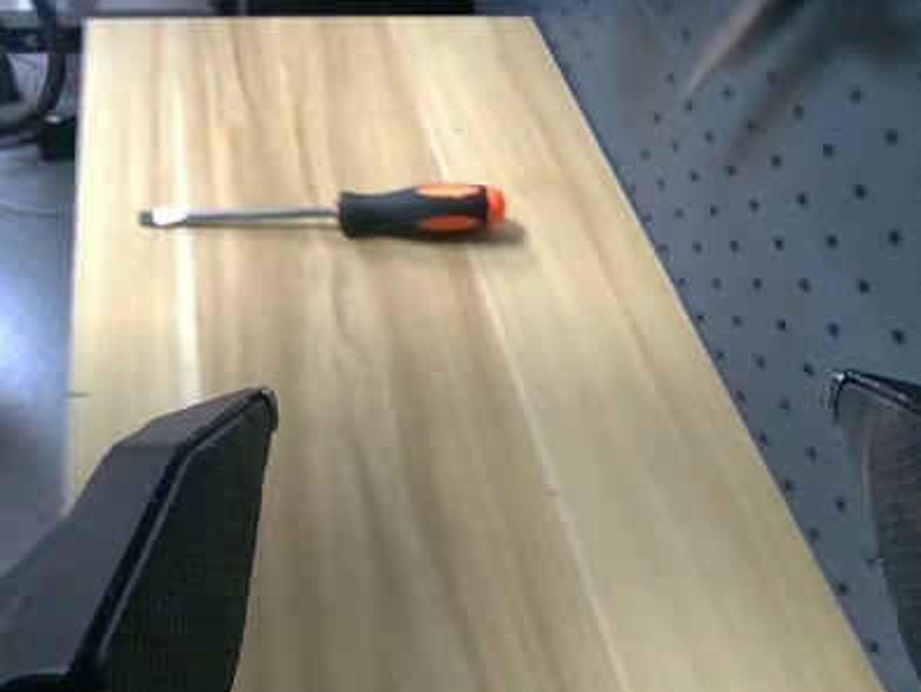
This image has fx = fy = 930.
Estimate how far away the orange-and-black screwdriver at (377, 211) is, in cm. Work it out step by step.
Real size: about 18.9 cm
Opposite edges: (141, 211), (506, 211)
Size in pixels = 506 - 141 = 365 px
Depth = focal length * real size / size in pixels = 930 * 18.9 / 365 = 48.2 cm
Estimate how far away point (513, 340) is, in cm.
44.9
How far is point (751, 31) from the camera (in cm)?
37.9
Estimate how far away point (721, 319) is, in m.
0.44
